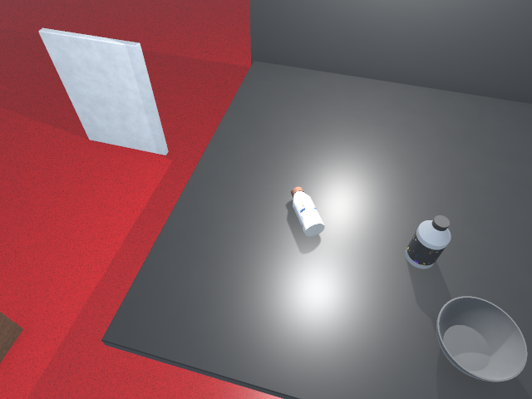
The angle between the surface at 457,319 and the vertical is 34°.
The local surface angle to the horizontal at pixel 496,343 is 57°.
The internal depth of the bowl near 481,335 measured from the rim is 6.1 cm.
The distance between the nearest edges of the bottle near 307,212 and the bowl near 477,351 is 28.8 cm.
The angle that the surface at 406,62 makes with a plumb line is 0°.
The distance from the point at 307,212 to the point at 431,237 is 26.6 cm.
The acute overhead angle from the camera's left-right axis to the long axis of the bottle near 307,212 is 73°.
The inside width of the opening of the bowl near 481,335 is 14.4 cm.
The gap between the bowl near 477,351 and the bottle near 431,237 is 9.8 cm.
